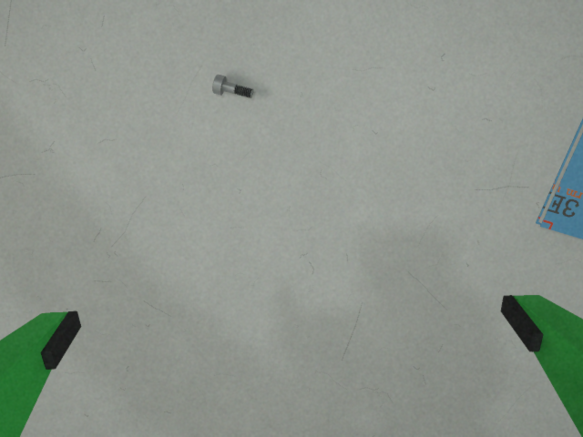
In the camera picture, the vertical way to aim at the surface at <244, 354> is down.
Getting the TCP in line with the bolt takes 1.6 inches to the left and 0.0 inches up.
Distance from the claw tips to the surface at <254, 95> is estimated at 12.0 inches.
